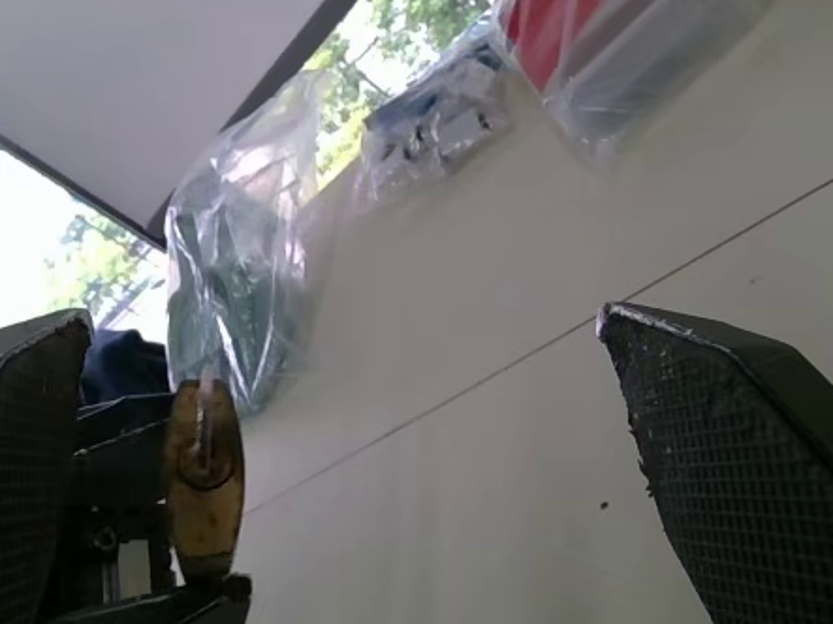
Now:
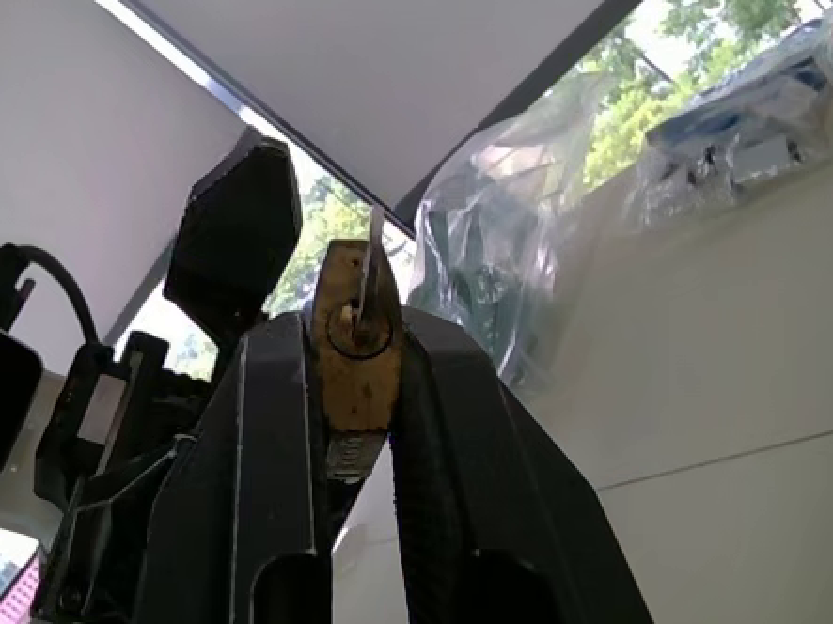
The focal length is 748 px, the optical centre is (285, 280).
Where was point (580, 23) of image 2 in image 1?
[298, 33]
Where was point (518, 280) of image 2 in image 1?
[269, 271]
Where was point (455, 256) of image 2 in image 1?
[208, 257]
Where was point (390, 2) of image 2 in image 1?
[116, 19]
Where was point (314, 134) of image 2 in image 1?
[53, 159]
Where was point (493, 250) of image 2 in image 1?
[243, 246]
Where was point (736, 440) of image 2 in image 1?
[470, 371]
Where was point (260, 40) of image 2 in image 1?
out of view
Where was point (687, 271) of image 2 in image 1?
[414, 237]
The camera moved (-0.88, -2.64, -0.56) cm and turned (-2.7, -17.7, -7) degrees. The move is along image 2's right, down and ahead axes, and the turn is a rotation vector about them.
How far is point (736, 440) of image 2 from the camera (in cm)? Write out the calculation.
Match in image 1: (470, 371)
Lens distortion: small
Without the rotation = (470, 371) rotated by (2.7, 17.7, 7) degrees = (730, 385)
Disparity in y = 385 - 440 = -55 px
Pixels from centre = 385 - 280 = 105 px
Depth = (focal length * move down - pixels from centre * move ahead) / disparity = (748 * (-2.64) - 105 * (-0.56)) / (-55) = (-1974.72 - (-58.8)) / (-55) = -1915.92 / (-55) = 34.8 cm
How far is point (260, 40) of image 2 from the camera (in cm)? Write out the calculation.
Match in image 1: out of view, so can't triangulate
Estimated depth ~ 96.3 cm
